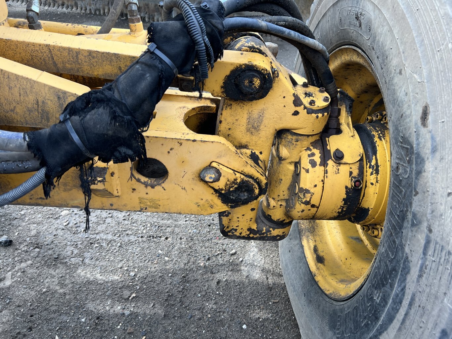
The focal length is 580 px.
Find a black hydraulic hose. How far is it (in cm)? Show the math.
Position in the image: (309, 63)
Edges: (233, 17), (338, 99)
Size in pixels = √((338 − 233)² + (99 − 17)²) = 133 px
Physical size ≈ 33.4 cm
Distance from the camera = focal length × physical size / size in pixels = 580 × 33.4 / 133 = 145.7 cm
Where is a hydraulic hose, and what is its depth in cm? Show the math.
Position in the image: (274, 31)
Edges: (226, 18), (325, 48)
Size in pixels = √((325 − 226)² + (48 − 18)²) = 103 px
Physical size ≈ 24.0 cm
Distance from the camera = focal length × physical size / size in pixels = 580 × 24.0 / 103 = 135.1 cm
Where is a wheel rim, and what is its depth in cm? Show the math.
Position in the image: (345, 237)
Edges: (337, 299), (358, 50)
Size in pixels = √((358 − 337)² + (299 − 50)²) = 250 px
Physical size ≈ 72.4 cm
Distance from the camera = focal length × physical size / size in pixels = 580 × 72.4 / 250 = 168.0 cm
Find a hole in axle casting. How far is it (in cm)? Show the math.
Position in the image: (202, 119)
Edges: (184, 120), (217, 119)
Size in pixels = √((217 − 184)² + (120 − 119)²) = 33 px
Physical size ≈ 8.6 cm
Distance from the camera = focal length × physical size / size in pixels = 580 × 8.6 / 33 = 151.2 cm
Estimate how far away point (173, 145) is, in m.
1.297
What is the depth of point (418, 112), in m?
1.116
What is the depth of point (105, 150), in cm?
113.6
